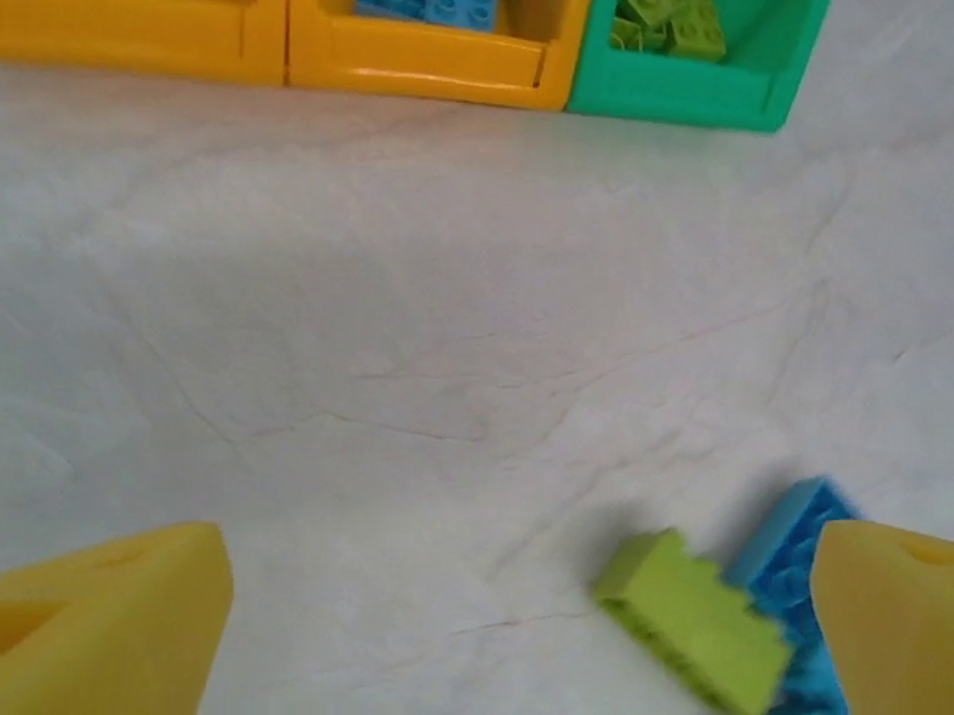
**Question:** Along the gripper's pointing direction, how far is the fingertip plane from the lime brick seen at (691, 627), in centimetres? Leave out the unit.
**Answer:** 9.4

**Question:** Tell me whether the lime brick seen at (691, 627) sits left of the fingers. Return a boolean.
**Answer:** false

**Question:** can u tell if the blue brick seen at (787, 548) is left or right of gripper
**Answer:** right

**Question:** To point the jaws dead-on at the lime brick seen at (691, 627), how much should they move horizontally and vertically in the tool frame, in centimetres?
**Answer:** right by 6.1 / down by 13.3

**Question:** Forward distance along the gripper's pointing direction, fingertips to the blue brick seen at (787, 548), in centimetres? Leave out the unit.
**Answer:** 13.4

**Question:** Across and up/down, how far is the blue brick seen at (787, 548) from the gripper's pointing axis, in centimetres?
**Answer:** right by 10.9 / down by 13.8

